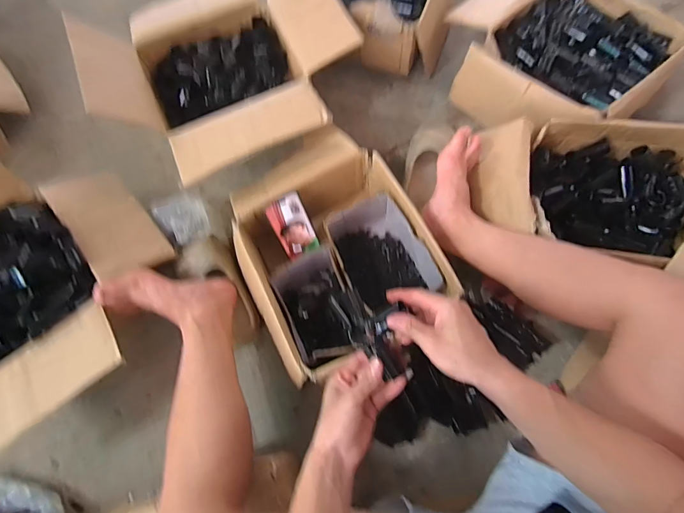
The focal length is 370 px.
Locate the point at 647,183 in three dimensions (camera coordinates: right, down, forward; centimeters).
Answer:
(57.3, -13.7, 69.5)

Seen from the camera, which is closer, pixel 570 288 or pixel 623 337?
pixel 623 337

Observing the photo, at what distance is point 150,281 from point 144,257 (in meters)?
0.078

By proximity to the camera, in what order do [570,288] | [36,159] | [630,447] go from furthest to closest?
[36,159] > [570,288] > [630,447]

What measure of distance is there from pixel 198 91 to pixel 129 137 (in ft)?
0.732

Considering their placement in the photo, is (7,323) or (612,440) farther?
(7,323)

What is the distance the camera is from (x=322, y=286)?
0.745 metres

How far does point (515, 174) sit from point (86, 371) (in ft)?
2.566

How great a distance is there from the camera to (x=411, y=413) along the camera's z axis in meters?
0.639

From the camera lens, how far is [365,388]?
45.6 cm

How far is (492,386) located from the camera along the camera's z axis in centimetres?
39.3

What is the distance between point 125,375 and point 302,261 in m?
0.396

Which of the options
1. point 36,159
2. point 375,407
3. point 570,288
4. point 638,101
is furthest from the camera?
point 36,159

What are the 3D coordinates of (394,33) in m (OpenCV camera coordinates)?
(0.117, -0.495, 0.822)

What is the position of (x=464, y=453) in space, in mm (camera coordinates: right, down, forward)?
(212, 343, 643)

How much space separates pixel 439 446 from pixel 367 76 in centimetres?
84.7

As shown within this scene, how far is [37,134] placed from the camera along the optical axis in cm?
91.7

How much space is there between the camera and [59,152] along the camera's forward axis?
2.875 feet

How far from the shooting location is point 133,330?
27.67 inches

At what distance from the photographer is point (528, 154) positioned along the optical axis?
0.679 m

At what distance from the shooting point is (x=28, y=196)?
690 mm

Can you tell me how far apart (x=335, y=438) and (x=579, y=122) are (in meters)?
0.710

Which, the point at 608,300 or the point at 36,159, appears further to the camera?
the point at 36,159
